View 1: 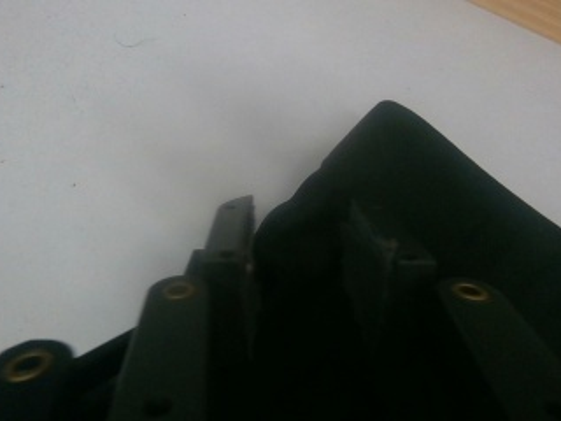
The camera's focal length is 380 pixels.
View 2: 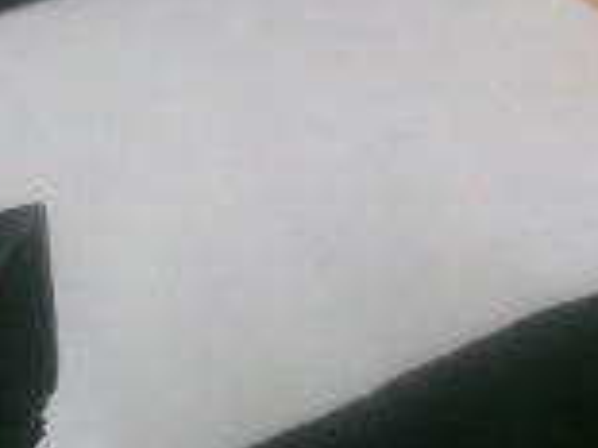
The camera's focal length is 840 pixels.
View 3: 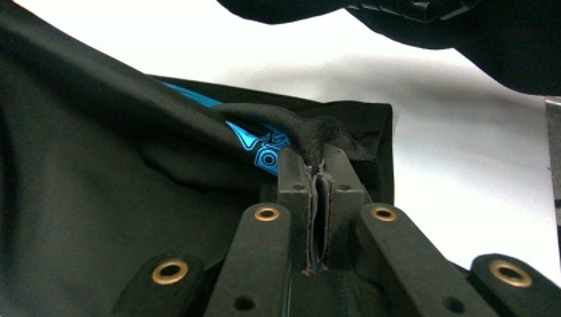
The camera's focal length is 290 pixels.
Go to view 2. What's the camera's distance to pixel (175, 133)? 0.286 m from the camera.
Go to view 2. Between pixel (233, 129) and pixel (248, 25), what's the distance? 0.060 m
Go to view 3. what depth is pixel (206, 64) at Around 0.264 m.
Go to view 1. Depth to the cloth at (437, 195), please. Depth: 0.106 m.
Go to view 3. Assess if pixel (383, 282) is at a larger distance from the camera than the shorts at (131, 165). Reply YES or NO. NO
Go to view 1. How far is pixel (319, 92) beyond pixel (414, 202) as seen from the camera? By about 0.034 m.
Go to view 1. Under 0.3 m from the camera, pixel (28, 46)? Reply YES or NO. YES
